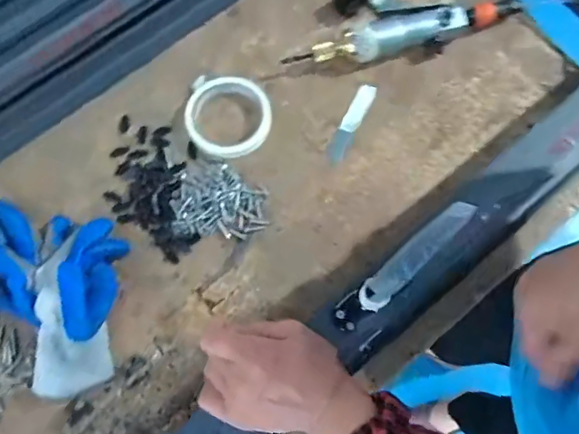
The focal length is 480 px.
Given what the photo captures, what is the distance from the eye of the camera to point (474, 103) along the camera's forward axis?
56.5 centimetres

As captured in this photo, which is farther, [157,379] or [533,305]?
[157,379]

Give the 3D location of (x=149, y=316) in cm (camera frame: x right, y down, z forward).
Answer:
(-14.7, 10.5, 51.6)

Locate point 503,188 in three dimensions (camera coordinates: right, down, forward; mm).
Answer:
(215, -28, 476)

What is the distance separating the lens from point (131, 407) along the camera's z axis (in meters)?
0.493

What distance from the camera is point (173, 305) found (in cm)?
51.8

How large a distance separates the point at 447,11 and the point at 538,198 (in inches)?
9.37

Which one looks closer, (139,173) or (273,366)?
(273,366)

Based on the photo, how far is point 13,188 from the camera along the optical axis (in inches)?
21.97

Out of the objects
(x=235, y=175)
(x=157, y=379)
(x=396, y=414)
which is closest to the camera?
(x=396, y=414)

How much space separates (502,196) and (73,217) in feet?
1.514

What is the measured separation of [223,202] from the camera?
539mm

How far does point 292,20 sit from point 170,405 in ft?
1.557

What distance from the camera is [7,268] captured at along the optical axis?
470 mm

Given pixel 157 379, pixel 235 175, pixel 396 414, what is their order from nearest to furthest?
pixel 396 414
pixel 157 379
pixel 235 175

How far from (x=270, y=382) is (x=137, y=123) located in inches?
13.67

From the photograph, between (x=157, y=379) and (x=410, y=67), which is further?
(x=410, y=67)

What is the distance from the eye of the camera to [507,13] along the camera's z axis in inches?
22.53

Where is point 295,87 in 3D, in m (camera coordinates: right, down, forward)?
(0.007, -0.156, 0.581)

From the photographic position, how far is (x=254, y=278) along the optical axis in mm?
522

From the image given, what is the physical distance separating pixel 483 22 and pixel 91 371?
58.3 centimetres

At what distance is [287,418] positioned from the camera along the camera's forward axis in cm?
39.3

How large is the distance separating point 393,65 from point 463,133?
0.117m
